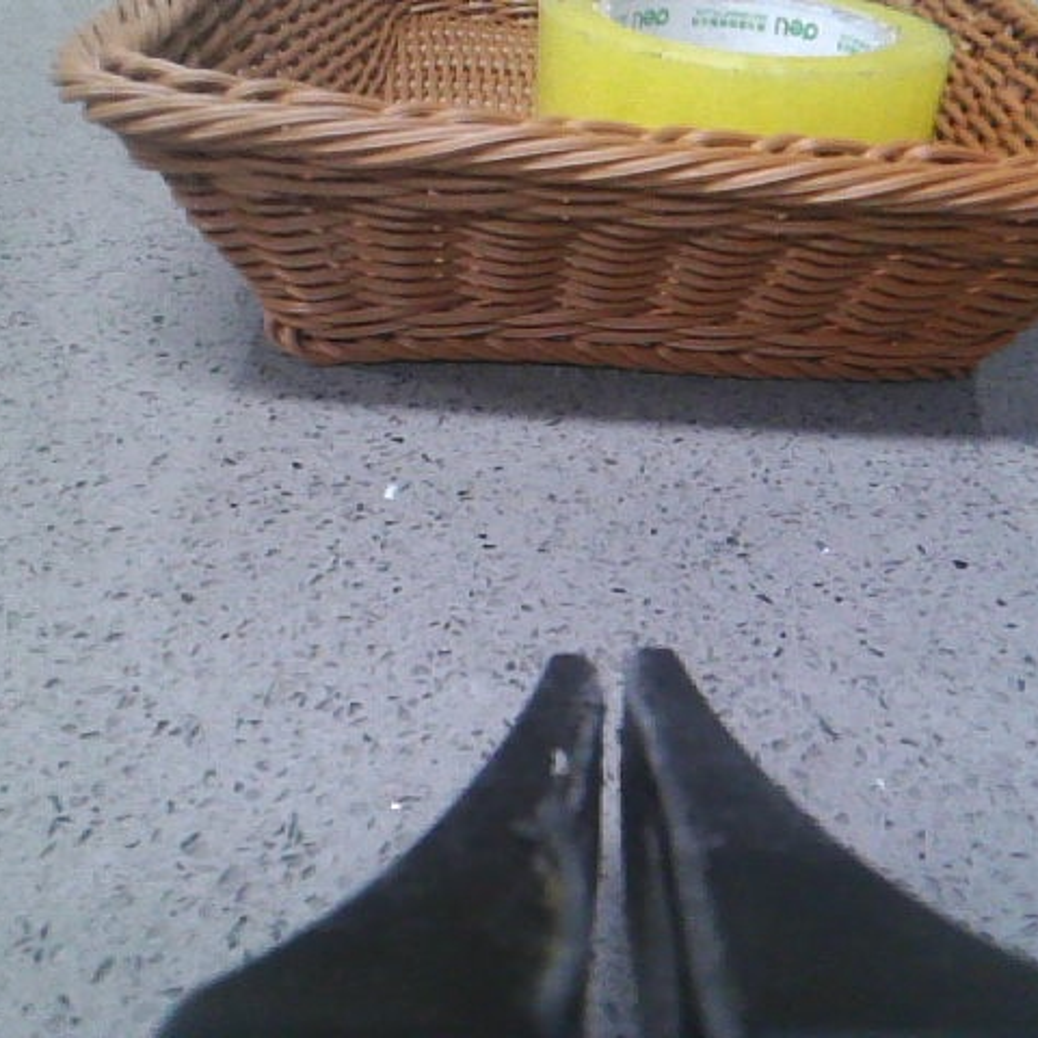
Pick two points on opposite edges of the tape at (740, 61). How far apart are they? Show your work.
Actual size ≈ 10.5 cm
Edges: (538, 50), (946, 77)
Size in pixels = √((946 − 538)² + (77 − 50)²) = 409 px
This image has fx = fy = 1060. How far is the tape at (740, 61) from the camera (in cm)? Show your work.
Distance = focal length × actual size ÷ size in pixels = 1060 × 10.5 ÷ 409 = 27.2 cm
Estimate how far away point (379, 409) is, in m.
0.236
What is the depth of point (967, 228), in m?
0.208
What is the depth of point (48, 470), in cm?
20.8
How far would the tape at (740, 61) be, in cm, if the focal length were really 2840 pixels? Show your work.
Distance = focal length × actual size ÷ size in pixels = 2840 × 10.5 ÷ 409 = 72.9 cm
